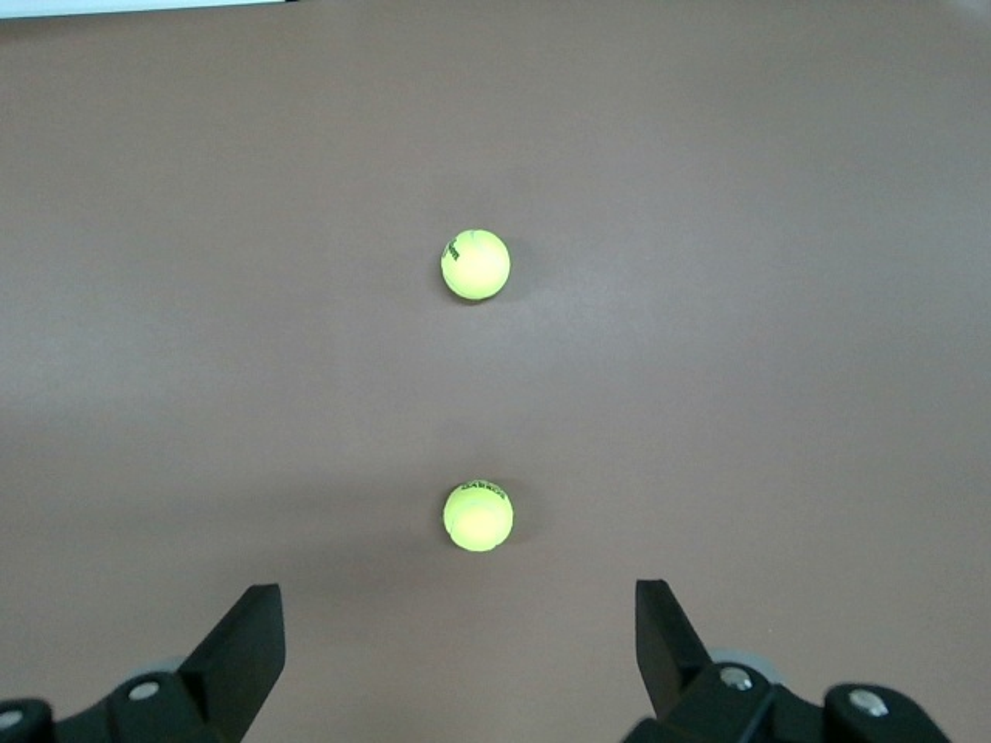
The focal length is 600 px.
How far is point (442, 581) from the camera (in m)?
0.621
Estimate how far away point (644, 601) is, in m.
0.147
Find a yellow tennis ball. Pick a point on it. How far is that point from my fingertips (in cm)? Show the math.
Where the fingertips would meet: pixel (459, 592), depth: about 16.4 cm
Yellow tennis ball: pixel (476, 256), depth: about 56.4 cm
Forward = object depth - fingertip depth = 56.4 - 16.4 = 40.0 cm
Right of the fingertips: about -1.1 cm
Down from the fingertips: about -17.0 cm
Distance = sqrt(forward^2 + right^2 + down^2) = sqrt(40.0^2 + (-1.1)^2 + (-17.0)^2) = 43.5 cm
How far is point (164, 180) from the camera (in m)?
0.614
